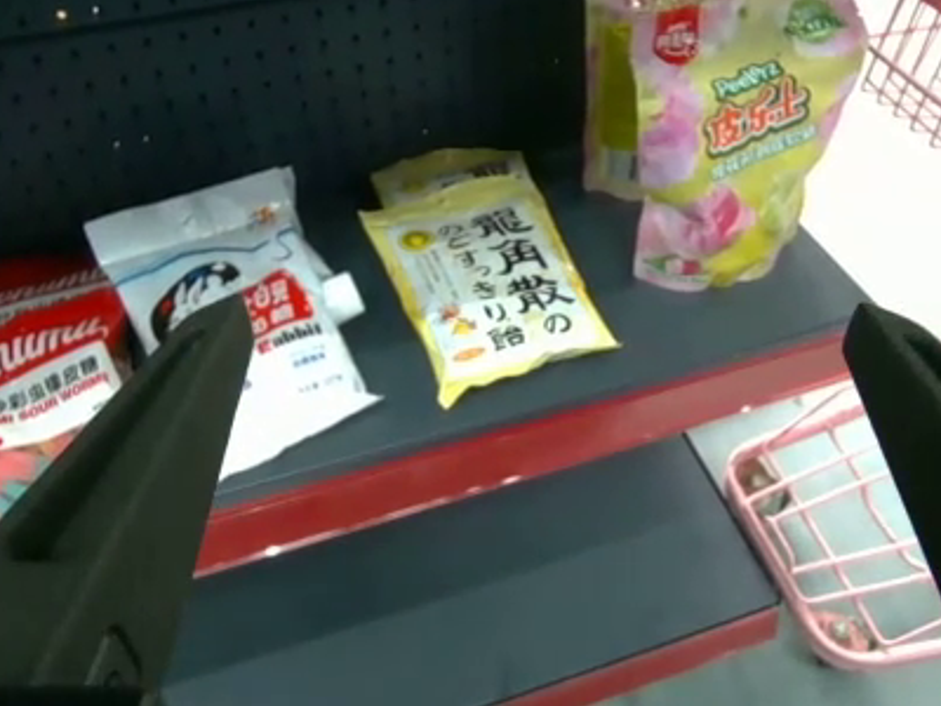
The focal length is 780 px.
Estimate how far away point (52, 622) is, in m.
0.07
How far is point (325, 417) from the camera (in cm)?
49.4
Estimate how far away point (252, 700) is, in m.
0.77
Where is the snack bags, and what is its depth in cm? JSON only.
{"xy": [483, 267], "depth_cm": 56.1}
